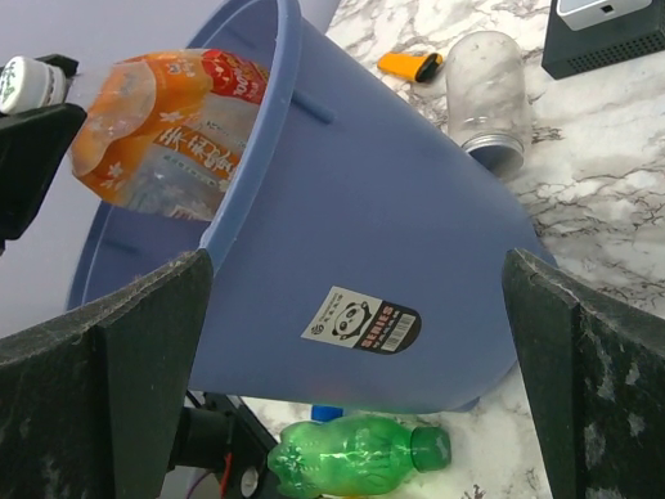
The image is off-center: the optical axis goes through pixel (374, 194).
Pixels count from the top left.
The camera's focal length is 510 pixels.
**Give the coordinates of the green bottle relative to where the fingertips meet when the gripper is closed, in m, camera axes x forward, y left, z up.**
(0.242, 0.007, -0.185)

